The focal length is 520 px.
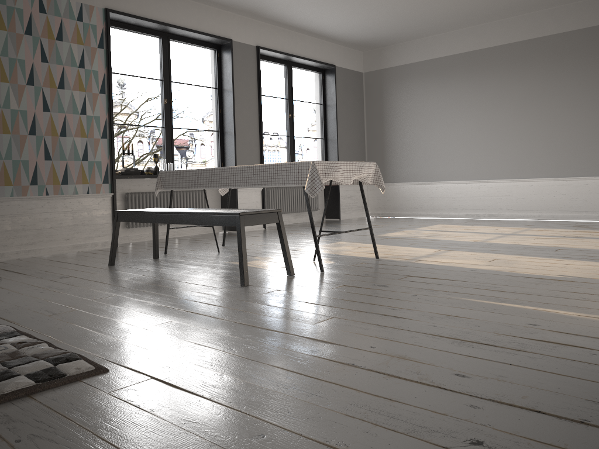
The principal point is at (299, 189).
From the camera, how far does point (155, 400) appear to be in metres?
1.52

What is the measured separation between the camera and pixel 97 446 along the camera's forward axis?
125 cm

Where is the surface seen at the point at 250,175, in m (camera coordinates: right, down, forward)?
(-0.38, -0.11, 4.02)

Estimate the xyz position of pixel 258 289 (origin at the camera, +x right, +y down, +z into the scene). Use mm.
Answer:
(-243, 602, 3097)

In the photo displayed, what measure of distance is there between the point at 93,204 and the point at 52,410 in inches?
171

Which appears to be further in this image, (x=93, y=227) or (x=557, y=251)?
(x=93, y=227)

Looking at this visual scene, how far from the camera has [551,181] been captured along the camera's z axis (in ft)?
24.2

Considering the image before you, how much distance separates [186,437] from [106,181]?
15.7 ft

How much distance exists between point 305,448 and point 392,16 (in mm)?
7077

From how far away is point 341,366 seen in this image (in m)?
1.75

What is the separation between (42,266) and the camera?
439cm

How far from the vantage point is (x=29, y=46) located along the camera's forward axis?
5077mm

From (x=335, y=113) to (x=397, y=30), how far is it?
166 centimetres

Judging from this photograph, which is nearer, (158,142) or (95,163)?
(95,163)

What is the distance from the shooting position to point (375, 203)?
933 cm

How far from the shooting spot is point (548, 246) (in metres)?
4.58

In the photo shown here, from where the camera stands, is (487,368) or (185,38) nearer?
(487,368)

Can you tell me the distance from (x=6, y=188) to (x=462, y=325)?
14.5 feet

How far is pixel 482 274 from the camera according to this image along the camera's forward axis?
132 inches

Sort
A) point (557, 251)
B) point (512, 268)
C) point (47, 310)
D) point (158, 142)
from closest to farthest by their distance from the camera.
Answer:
point (47, 310), point (512, 268), point (557, 251), point (158, 142)

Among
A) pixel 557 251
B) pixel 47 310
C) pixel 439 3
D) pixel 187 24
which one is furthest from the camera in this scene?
pixel 439 3

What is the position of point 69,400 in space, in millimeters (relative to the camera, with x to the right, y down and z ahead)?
(-684, 629, 1542)

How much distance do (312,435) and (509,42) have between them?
766cm
